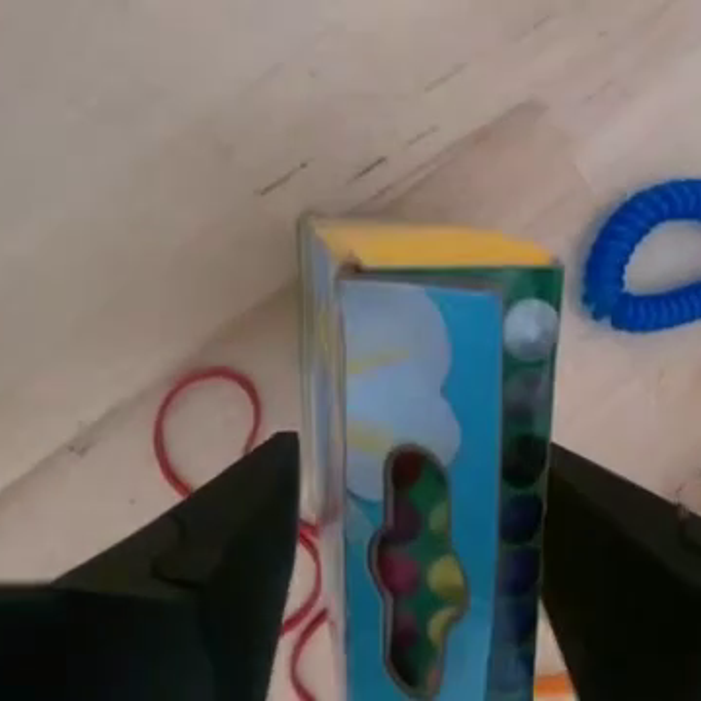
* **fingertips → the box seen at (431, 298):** 47 mm
